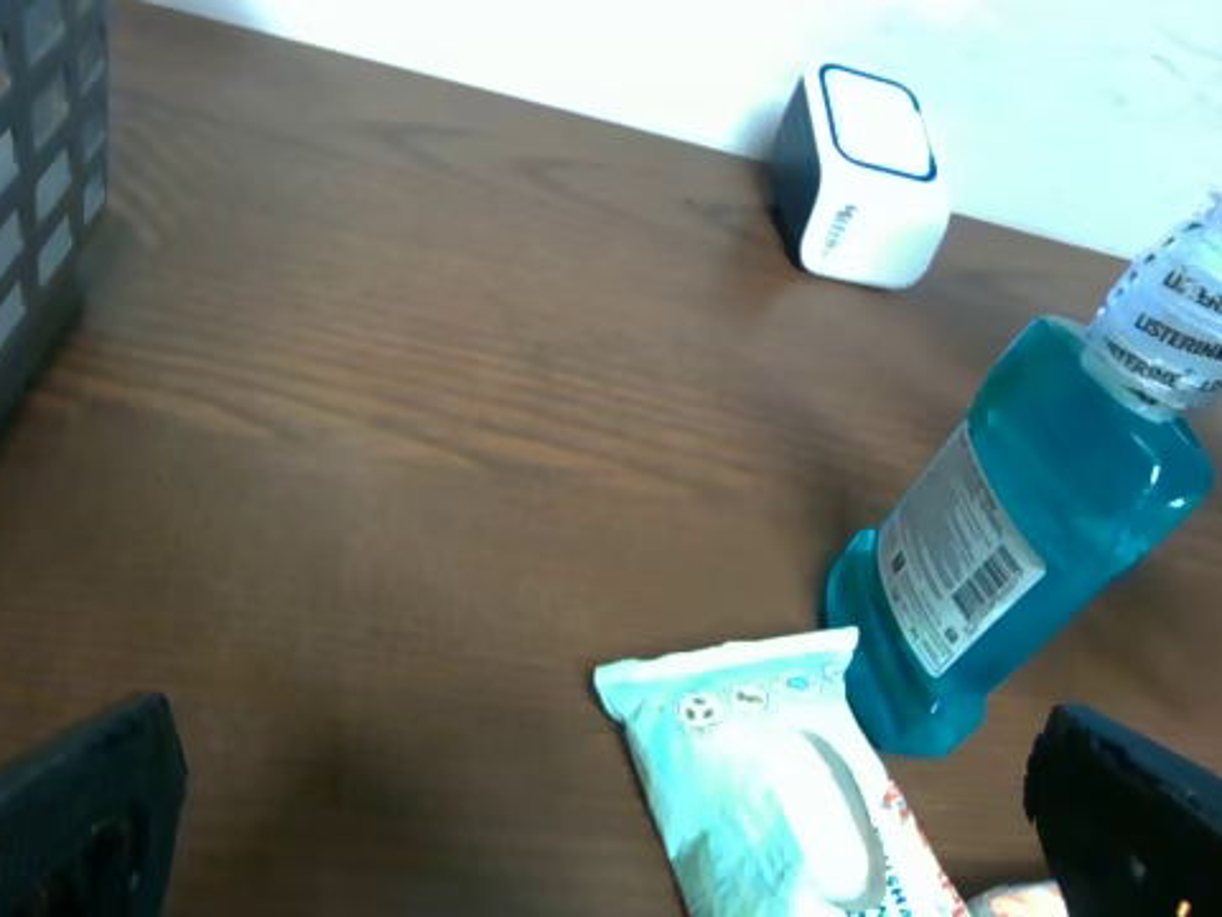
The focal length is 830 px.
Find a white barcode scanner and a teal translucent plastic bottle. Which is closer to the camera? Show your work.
White barcode scanner: at (856, 174), depth ≈ 45.6 cm
Teal translucent plastic bottle: at (1093, 469), depth ≈ 20.5 cm
Comparison: 20.5 < 45.6
Answer: teal translucent plastic bottle
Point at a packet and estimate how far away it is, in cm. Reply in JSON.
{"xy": [793, 839], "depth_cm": 20.4}
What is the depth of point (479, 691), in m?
0.243
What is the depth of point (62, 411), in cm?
26.8
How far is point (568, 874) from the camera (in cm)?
21.5
